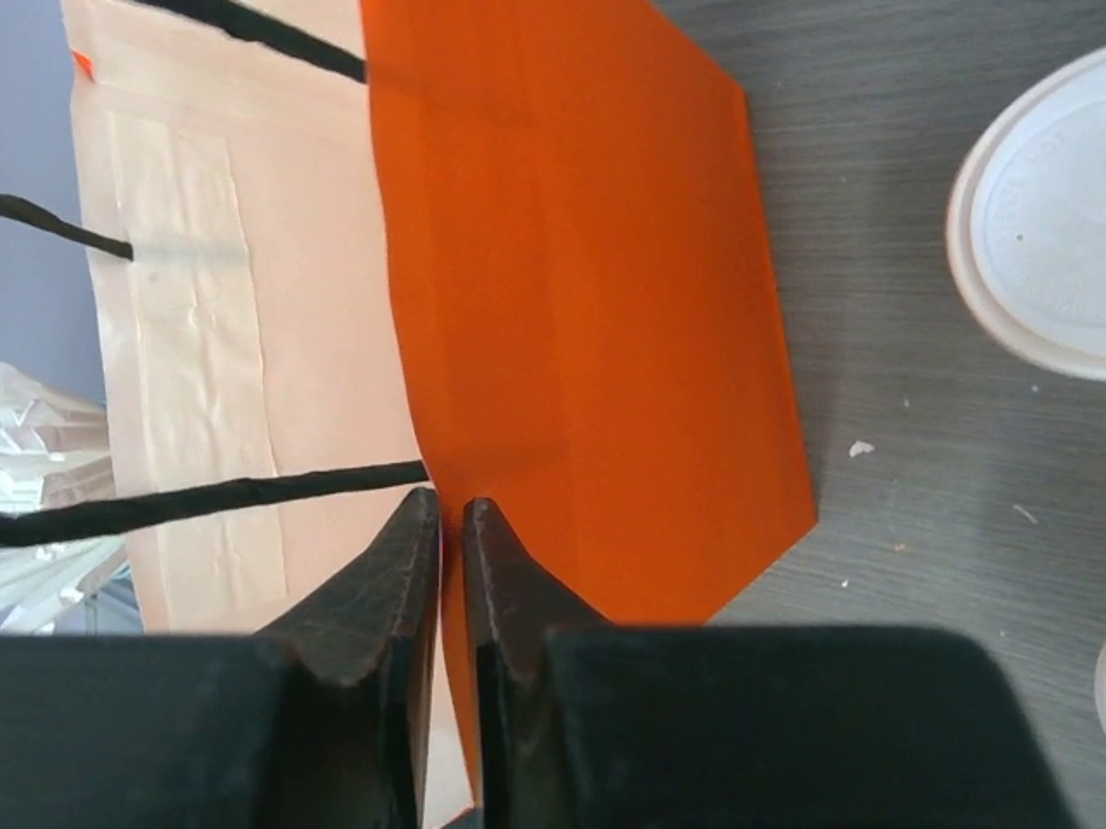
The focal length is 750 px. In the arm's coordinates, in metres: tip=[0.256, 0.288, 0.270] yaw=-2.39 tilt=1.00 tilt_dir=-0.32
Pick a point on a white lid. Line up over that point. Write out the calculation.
White lid: at (1075, 215)
Spot straight below the gripper: (783, 443)
Offset right in the picture ≈ 0.102 m
Offset up in the picture ≈ 0.071 m
Picture right, in the arm's axes = (cos(yaw), sin(yaw)) = (cos(-2.39), sin(-2.39)) = (-0.731, -0.683)
Picture up, in the arm's axes = (-sin(yaw), cos(yaw)) = (0.683, -0.731)
Move = offset right × picture right + offset up × picture up = 0.102 × (-0.731, -0.683) + 0.071 × (0.683, -0.731) = (-0.026, -0.122) m
Target = tip + move = (0.256, 0.288) + (-0.026, -0.122) = (0.230, 0.166) m
Distance to move = √((-0.026)² + (-0.122)²) = 0.125 m
Lined up before the move (within 0.02 m)? 0.125 ≥ 0.02, so no
